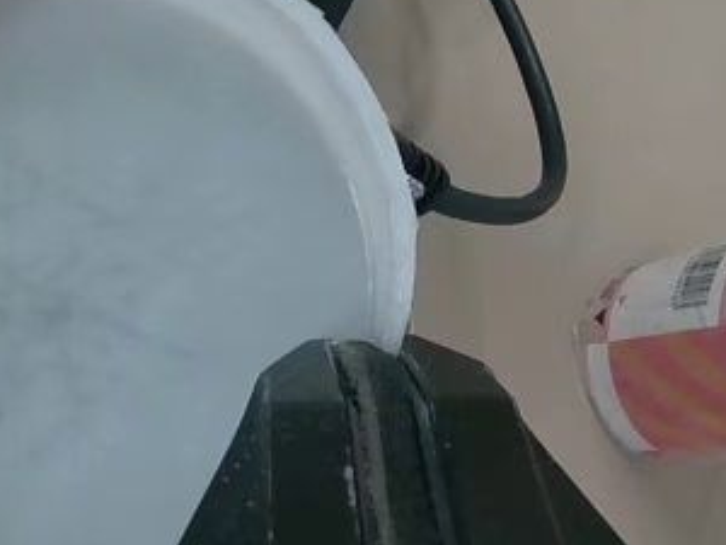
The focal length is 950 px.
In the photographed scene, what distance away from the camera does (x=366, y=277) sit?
0.355 ft

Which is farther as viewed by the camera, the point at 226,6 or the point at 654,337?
the point at 654,337

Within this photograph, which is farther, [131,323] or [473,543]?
[131,323]

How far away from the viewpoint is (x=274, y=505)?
64 millimetres

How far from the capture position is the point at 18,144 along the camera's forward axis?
0.359 feet

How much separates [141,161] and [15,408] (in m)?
0.034

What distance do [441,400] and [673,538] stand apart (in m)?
0.277

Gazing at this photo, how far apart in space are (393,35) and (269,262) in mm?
186

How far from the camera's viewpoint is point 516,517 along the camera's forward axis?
6.6 centimetres

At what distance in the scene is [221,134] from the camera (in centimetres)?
11.2

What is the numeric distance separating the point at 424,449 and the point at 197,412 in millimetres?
51

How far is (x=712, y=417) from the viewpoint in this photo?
0.928ft

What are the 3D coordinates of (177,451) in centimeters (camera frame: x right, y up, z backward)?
(-2.3, -2.2, -11.3)

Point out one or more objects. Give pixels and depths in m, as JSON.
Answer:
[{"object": "lid", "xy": [27, 350], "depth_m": 0.113}]

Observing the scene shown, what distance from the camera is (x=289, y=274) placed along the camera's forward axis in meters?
0.113

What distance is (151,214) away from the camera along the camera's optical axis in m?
0.114

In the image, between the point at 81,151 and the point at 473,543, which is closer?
the point at 473,543

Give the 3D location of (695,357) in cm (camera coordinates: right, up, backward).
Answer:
(9.5, -2.4, -28.0)
